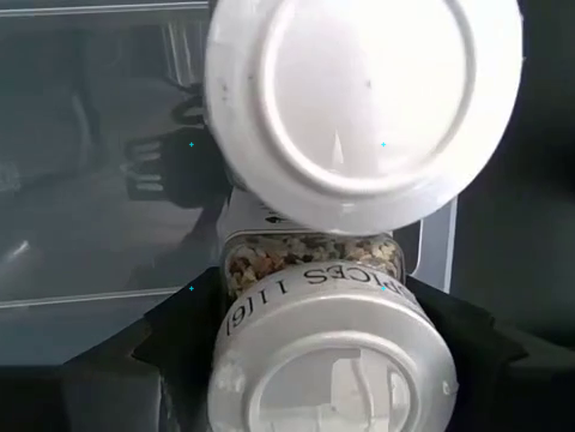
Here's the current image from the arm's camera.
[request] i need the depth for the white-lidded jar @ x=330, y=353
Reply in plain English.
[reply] 66 millimetres.
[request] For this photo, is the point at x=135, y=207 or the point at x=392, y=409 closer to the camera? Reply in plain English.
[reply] The point at x=392, y=409 is closest.
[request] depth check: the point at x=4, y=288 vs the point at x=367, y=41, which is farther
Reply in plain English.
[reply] I think the point at x=4, y=288.
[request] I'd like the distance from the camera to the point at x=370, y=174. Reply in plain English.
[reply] The camera is 60 millimetres from the point at x=370, y=174.
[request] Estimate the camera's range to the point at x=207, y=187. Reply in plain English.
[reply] Its depth is about 177 millimetres.
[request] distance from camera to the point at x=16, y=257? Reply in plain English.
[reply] 174 millimetres from the camera.
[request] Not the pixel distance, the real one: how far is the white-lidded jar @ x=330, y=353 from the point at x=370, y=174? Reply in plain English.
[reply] 31 millimetres
